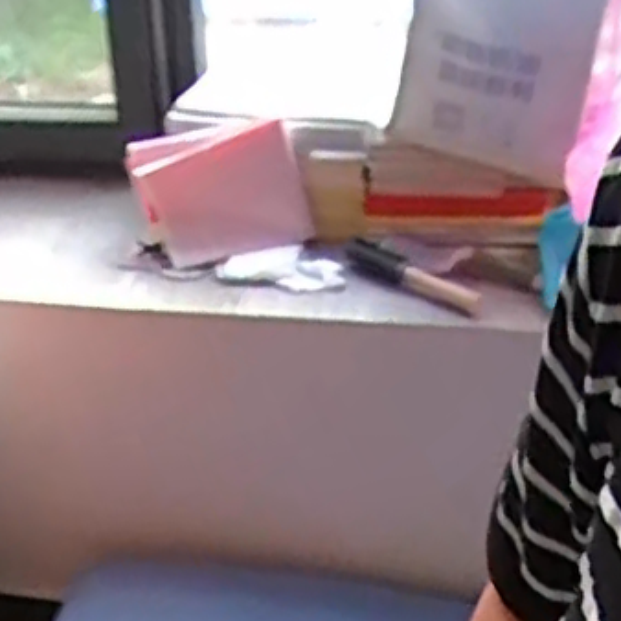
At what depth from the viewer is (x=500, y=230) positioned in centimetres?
158.9

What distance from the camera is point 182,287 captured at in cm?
156.6

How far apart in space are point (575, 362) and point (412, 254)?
1268 mm

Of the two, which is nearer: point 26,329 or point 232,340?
point 26,329

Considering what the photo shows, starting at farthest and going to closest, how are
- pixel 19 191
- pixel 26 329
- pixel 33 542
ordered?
pixel 19 191
pixel 33 542
pixel 26 329

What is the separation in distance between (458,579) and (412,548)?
0.304 feet

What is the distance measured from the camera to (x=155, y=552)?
167.4 centimetres

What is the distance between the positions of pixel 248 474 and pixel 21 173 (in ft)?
2.203

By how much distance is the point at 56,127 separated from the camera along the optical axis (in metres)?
2.018

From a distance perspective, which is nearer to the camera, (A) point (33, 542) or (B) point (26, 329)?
(B) point (26, 329)

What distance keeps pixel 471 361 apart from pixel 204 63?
0.766 m

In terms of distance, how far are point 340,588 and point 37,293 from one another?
0.676 metres

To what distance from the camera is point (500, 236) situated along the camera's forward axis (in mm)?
1585

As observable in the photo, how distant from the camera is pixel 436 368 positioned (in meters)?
1.821

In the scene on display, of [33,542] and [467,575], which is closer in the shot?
[33,542]

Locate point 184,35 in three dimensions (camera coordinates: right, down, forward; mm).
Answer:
(-237, -519, 1975)

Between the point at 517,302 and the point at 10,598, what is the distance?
3.051 ft

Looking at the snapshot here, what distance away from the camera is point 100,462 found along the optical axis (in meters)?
1.594

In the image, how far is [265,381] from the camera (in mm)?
1698

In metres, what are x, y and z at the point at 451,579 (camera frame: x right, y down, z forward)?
(0.236, 0.453, 1.823)

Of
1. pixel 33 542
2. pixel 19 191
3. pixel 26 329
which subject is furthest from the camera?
pixel 19 191

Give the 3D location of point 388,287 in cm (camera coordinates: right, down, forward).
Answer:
(10.9, -3.2, 149.4)

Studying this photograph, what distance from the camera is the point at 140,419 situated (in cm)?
160.5
